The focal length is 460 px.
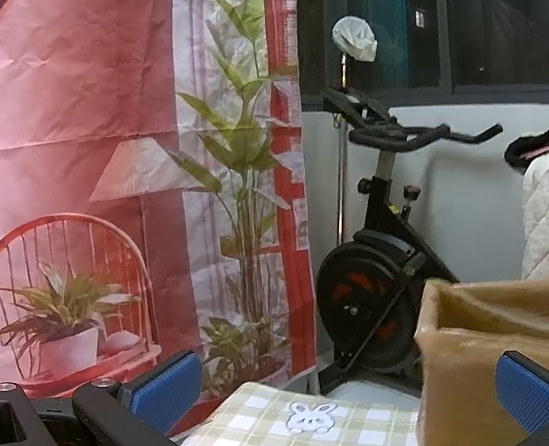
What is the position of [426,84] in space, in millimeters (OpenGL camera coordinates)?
(585, 559, -1698)

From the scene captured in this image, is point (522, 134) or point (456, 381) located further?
point (522, 134)

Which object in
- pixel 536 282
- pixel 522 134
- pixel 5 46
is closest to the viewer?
pixel 536 282

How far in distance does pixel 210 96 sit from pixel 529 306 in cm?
84.8

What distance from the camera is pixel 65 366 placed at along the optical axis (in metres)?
0.885

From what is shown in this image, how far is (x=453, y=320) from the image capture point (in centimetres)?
52.7

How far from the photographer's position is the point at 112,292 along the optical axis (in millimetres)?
958

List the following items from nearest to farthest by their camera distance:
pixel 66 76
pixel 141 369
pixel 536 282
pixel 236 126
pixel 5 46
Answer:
pixel 536 282 → pixel 5 46 → pixel 66 76 → pixel 141 369 → pixel 236 126

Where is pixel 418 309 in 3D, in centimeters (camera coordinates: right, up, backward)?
(45.2, -27.3, -139.1)

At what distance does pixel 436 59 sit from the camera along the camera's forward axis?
1644mm

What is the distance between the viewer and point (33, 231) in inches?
32.62

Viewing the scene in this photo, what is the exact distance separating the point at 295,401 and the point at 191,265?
1.588ft

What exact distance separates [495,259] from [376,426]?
105.4 cm

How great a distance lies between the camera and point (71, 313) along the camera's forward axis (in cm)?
89.4

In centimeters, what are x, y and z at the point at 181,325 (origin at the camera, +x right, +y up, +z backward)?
(-23.0, -24.4, -108.4)

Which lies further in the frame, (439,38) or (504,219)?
(439,38)

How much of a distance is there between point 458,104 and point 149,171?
1088mm

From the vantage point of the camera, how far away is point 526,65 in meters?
1.365

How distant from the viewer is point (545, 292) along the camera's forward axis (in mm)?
494

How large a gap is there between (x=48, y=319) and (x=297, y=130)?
808 mm

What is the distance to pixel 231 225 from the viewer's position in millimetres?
1155

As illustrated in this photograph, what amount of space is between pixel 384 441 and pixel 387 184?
974 millimetres

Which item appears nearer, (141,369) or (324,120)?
(141,369)
